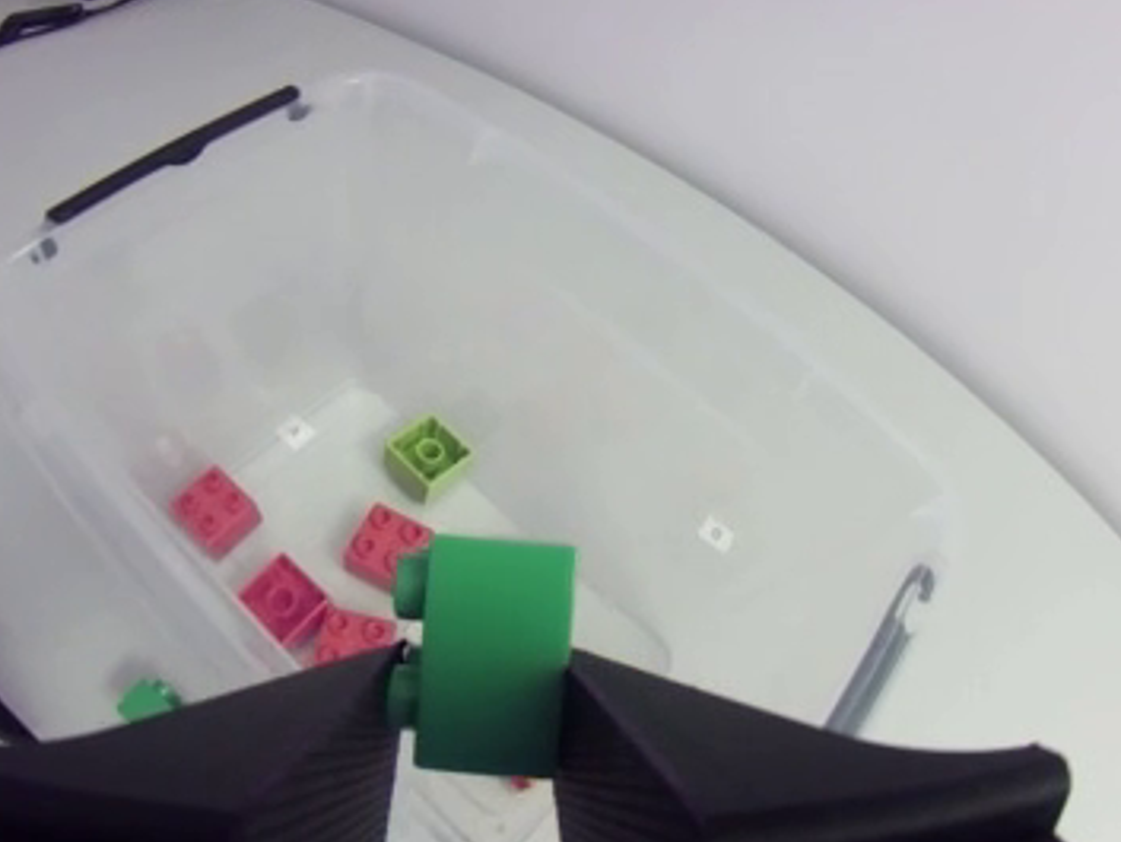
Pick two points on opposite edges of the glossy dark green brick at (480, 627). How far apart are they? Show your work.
Physical size ≈ 3.2 cm
Edges: (470, 772), (487, 537)
Apparent size = √((487 − 470)² + (772 − 537)²) = 236 px
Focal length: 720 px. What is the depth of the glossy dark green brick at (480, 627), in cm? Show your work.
Depth = focal length × physical size / apparent size = 720 × 3.2 / 236 = 9.8 cm
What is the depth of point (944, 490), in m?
0.192
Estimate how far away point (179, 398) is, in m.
0.296
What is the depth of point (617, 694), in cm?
7.5
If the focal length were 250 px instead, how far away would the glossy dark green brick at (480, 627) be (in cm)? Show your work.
Depth = focal length × physical size / apparent size = 250 × 3.2 / 236 = 3.4 cm
